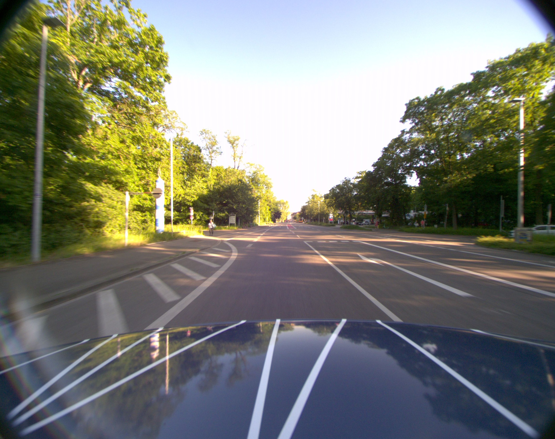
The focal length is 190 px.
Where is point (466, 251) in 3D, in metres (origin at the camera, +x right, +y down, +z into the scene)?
(10.66, 1.67, 11.08)

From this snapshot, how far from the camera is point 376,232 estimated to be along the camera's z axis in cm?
2793

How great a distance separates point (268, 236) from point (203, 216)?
17.6 meters

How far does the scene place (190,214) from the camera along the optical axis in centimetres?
3173

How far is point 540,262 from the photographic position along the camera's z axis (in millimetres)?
8053

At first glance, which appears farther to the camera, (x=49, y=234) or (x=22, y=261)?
(x=49, y=234)

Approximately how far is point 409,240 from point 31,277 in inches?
860

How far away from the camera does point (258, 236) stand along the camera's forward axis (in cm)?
1939

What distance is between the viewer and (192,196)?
106 ft

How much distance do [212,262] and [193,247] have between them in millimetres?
4480

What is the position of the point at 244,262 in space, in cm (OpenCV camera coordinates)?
(-137, 165, 782)

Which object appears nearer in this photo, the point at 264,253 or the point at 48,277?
the point at 48,277

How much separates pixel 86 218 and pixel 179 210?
78.9 feet

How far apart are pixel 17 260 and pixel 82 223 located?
4189 millimetres

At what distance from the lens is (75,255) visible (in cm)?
793

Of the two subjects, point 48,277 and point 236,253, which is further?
point 236,253

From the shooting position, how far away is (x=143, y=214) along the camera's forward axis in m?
19.4

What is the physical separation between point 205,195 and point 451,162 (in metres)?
35.7

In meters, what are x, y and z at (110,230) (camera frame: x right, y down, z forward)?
(-10.60, 0.59, 12.29)

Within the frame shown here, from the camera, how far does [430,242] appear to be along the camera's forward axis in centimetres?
1555

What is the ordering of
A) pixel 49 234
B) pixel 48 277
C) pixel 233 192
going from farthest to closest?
pixel 233 192
pixel 49 234
pixel 48 277

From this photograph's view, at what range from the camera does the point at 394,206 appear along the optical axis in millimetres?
36339

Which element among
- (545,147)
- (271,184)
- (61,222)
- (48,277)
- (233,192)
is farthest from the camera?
(271,184)
